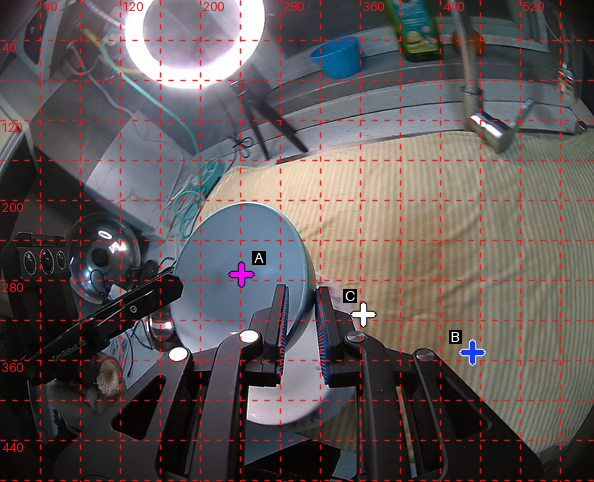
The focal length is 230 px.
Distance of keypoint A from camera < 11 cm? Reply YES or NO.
NO
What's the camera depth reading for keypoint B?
15.3 cm.
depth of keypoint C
Somewhere near 23.0 cm.
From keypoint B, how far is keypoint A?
Roughly 22.4 cm in a straight line.
